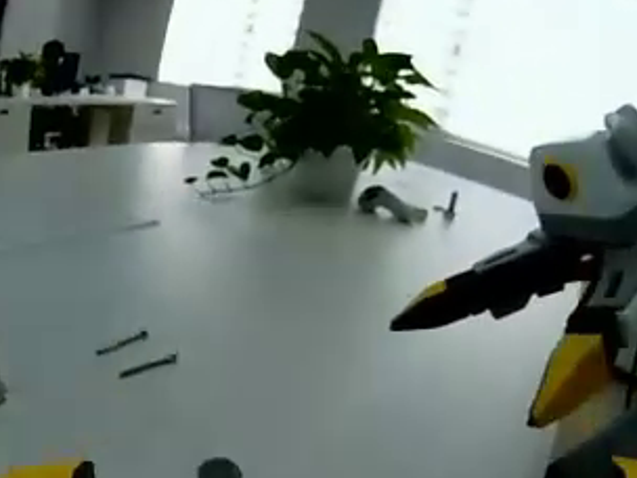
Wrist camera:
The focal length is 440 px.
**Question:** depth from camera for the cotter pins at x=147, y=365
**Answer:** About 31.8 centimetres from the camera.

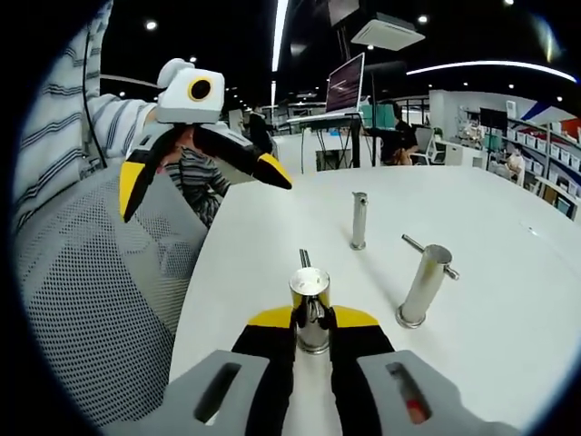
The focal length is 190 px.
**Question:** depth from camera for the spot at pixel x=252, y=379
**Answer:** About 4.5 centimetres from the camera.

